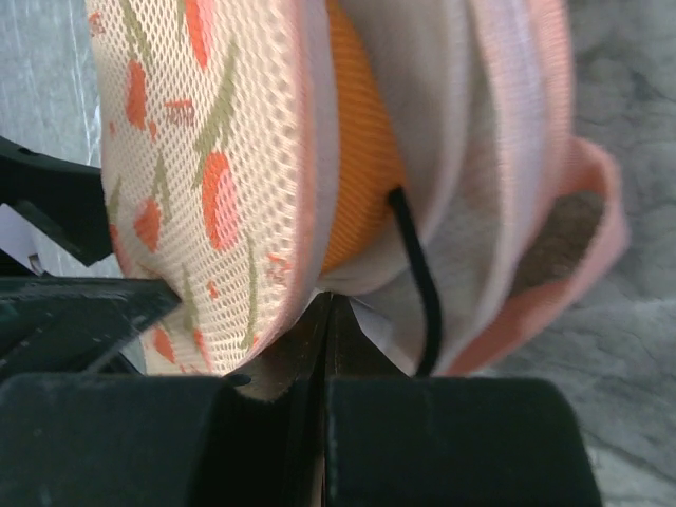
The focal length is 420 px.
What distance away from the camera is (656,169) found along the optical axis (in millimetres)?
92

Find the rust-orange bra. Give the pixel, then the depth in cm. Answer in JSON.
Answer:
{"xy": [359, 158], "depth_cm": 10.4}

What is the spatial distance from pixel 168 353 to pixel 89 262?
9.0 centimetres

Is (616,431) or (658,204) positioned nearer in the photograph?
(658,204)

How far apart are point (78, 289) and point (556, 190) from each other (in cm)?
15.0

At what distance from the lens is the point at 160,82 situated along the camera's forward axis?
0.401 ft

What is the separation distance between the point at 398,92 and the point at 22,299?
135 mm

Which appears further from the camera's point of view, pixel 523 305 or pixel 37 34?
pixel 37 34

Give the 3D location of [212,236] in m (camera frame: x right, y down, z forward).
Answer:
(-0.039, -0.004, 0.122)

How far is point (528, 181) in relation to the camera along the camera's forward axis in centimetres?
9.8

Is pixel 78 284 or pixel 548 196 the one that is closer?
pixel 548 196

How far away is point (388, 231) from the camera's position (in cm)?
12.5

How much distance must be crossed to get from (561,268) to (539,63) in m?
0.05

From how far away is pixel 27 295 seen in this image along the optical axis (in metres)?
0.13

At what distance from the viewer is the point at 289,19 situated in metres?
0.08

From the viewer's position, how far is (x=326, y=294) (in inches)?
5.61

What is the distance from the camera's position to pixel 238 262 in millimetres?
116

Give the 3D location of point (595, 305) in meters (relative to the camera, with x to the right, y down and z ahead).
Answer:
(0.066, 0.014, 0.109)
